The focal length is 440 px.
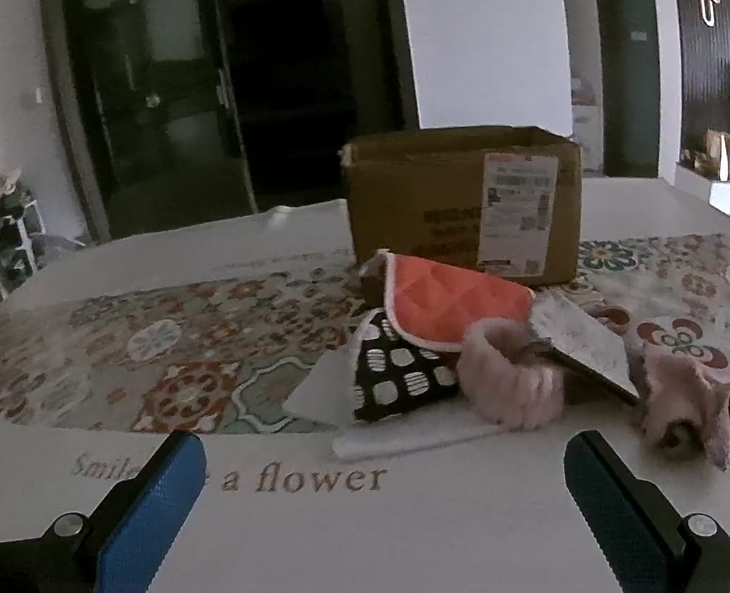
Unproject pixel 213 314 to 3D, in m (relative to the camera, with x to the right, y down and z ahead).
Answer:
(-0.184, 0.021, 0.506)

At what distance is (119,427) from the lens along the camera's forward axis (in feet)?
1.134

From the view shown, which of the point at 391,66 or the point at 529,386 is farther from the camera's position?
the point at 391,66

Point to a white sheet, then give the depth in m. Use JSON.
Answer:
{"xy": [412, 440], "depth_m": 0.291}

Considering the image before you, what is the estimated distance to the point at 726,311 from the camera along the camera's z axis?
347mm

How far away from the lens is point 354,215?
16.03 inches

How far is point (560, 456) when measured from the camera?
0.257 meters

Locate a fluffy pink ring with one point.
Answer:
[507,378]

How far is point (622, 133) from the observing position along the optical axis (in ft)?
9.920

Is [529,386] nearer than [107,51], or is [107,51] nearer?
[529,386]

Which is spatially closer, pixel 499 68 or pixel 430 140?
pixel 430 140

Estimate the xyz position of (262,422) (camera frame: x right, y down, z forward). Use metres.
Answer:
(-0.083, 0.101, 0.333)

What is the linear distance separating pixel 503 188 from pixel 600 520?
35.6cm

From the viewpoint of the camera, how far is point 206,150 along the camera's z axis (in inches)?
67.96

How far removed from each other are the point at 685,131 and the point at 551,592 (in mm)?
2946

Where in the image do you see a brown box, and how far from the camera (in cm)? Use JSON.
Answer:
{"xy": [461, 202], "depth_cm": 39.9}

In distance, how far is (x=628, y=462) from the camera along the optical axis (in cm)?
23.6

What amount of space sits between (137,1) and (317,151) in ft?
3.673

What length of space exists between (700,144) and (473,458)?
9.719 feet

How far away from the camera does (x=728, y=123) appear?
1.950 meters
